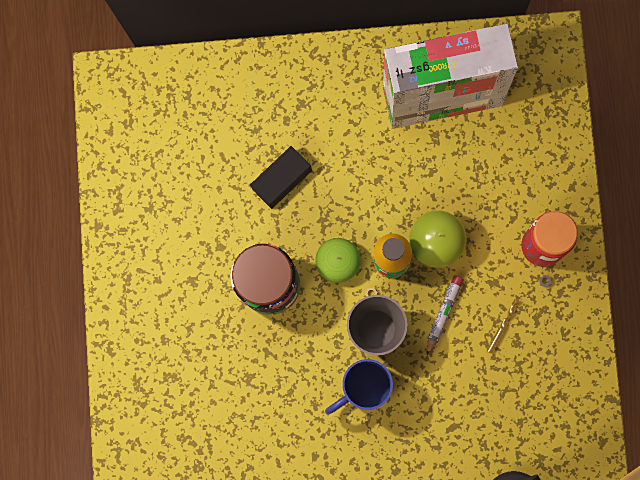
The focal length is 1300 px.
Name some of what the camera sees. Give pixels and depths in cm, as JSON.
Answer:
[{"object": "cup", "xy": [377, 325], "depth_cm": 189.3}, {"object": "box", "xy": [448, 75], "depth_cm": 171.5}]

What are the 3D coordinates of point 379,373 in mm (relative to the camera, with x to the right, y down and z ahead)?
(86, 194, 1883)

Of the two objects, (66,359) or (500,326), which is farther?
(66,359)

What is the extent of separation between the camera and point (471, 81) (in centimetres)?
173.9

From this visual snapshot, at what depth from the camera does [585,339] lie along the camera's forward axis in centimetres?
188.2

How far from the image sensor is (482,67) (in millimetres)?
1714

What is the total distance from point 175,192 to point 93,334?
0.793ft

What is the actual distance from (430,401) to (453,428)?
0.166 feet

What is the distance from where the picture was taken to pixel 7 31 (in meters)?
2.770

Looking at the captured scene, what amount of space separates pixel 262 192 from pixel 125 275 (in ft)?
0.789

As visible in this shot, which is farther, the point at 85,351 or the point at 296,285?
the point at 85,351

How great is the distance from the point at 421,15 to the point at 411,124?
2.273 ft

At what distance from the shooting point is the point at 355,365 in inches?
71.83

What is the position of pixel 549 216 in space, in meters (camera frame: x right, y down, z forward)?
(0.312, -0.032, 1.764)

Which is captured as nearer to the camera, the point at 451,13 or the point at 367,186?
the point at 367,186

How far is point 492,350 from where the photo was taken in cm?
187.7

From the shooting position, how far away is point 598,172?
2.679 m

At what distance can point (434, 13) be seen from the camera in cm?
255.6
